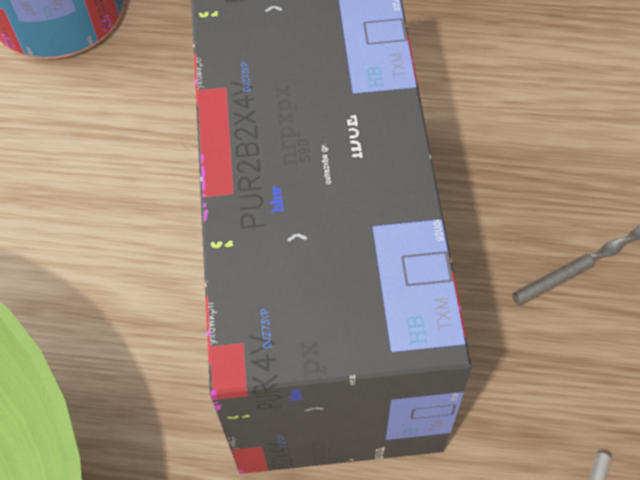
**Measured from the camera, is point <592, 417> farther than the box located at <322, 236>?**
Yes.

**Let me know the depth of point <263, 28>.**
10.7 in.

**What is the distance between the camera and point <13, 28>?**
13.5 in.

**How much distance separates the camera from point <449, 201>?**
12.9 in.

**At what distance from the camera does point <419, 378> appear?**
8.8 in.

